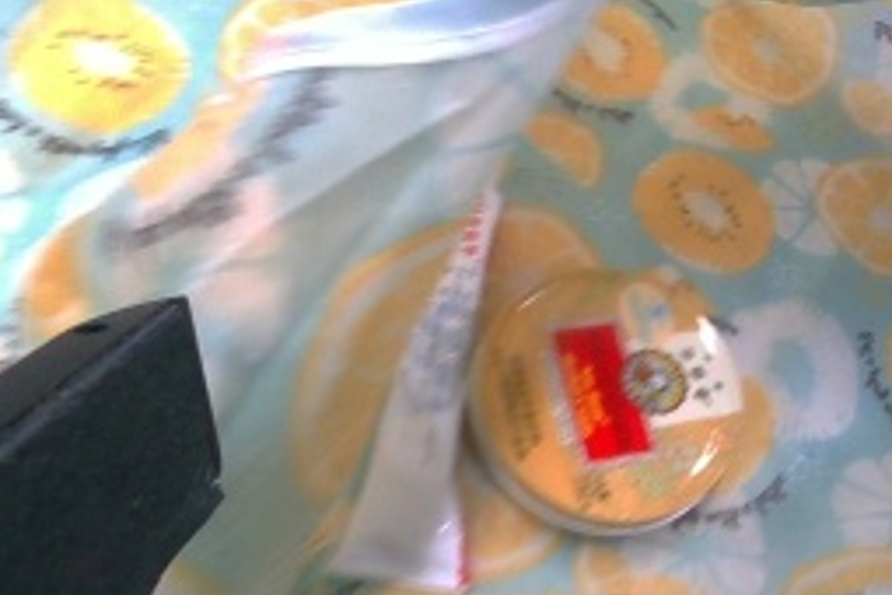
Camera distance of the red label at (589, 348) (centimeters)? approximately 19.5 cm
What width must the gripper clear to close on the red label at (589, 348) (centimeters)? approximately 1.5 cm
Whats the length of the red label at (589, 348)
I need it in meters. approximately 0.034 m
